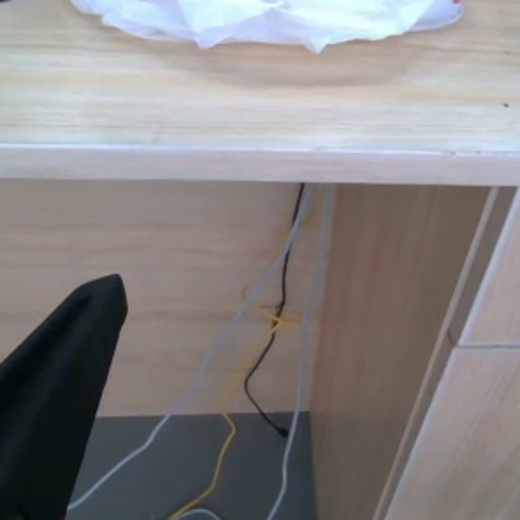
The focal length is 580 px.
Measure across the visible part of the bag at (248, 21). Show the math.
Physical size ≈ 21.6 cm
Edges: (104, 21), (454, 21)
Apparent size = 454 - 104 = 350 px
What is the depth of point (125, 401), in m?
1.206
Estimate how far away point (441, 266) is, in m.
0.395
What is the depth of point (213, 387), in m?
1.176
